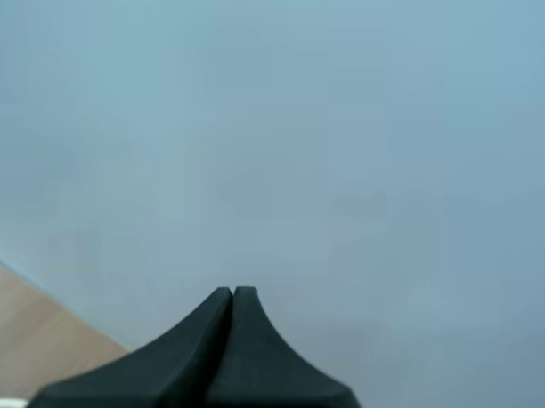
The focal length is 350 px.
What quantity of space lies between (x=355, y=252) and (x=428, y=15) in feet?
0.42

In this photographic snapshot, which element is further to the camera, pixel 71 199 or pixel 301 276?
pixel 71 199

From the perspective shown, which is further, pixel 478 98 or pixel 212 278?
pixel 212 278

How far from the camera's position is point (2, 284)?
51.7cm

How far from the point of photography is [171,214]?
0.27 m

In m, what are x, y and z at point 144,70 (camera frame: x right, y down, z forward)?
(-0.074, -0.077, 0.199)

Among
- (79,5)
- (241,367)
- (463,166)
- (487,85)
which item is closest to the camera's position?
(241,367)

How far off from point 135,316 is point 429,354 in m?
0.33

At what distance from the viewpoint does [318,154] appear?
0.18m

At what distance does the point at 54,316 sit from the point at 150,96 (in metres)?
0.43

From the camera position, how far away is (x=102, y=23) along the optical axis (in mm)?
193

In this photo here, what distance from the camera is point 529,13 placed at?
115 millimetres

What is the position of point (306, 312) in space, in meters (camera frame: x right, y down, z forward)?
(0.026, 0.082, 0.260)

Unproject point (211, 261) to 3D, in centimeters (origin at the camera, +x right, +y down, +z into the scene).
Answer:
(-4.9, 4.7, 27.9)

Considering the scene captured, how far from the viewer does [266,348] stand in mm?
72

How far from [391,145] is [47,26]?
8.58 inches

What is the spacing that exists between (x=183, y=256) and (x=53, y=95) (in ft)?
0.51

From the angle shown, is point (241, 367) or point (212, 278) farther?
point (212, 278)

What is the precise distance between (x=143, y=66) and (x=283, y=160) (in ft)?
0.32

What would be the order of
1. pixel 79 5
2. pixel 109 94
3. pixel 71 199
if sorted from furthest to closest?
pixel 71 199
pixel 109 94
pixel 79 5

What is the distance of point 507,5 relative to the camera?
0.12 m

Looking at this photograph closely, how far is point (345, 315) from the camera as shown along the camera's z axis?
0.24 meters

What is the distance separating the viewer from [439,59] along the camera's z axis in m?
0.13
